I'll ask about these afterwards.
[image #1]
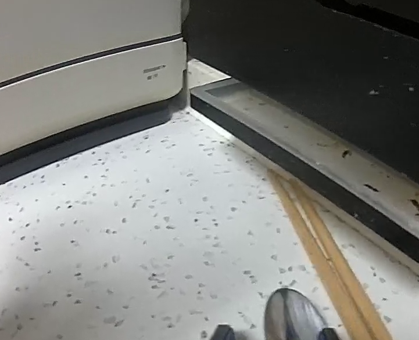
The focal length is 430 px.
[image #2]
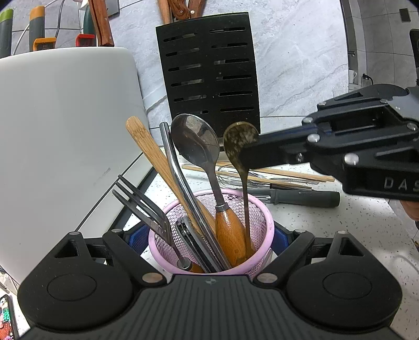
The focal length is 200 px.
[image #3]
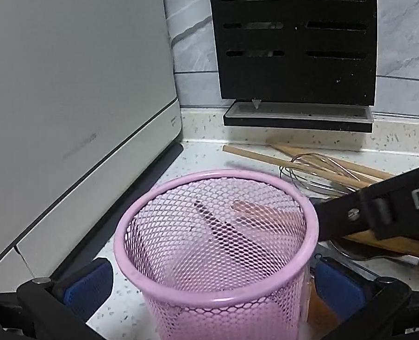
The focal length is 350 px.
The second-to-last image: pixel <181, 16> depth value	0.257 m
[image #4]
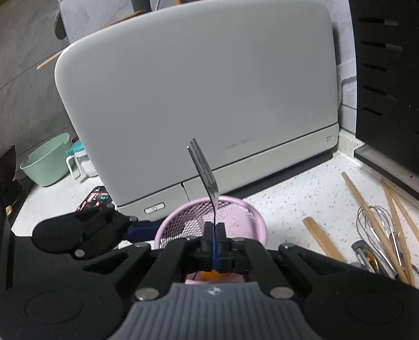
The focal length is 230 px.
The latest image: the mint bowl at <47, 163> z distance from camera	0.544 m
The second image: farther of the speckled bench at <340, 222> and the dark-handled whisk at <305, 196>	The dark-handled whisk
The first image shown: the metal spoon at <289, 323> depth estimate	0.148 m
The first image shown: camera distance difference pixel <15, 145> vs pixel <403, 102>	0.142 m
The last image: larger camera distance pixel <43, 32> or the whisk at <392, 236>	Pixel <43, 32>
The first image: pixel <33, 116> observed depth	0.270 m
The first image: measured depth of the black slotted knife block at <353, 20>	0.138 m
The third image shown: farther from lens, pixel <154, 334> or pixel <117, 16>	Pixel <117, 16>
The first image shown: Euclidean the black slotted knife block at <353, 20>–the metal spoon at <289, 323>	0.110 m
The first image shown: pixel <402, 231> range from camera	0.147 m
